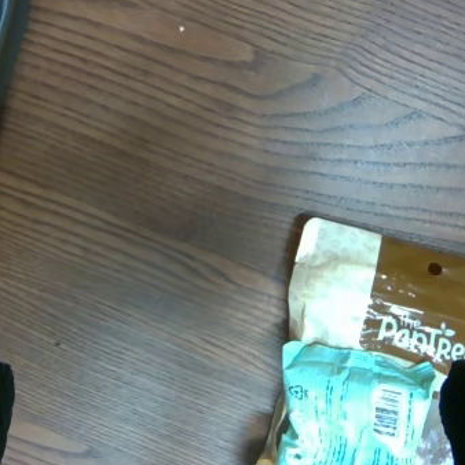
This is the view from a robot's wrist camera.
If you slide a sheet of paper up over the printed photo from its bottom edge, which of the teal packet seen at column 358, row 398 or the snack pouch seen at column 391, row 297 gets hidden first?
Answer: the teal packet
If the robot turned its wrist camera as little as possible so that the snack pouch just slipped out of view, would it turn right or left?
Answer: left
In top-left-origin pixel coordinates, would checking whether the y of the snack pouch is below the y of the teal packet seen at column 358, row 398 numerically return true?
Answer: yes
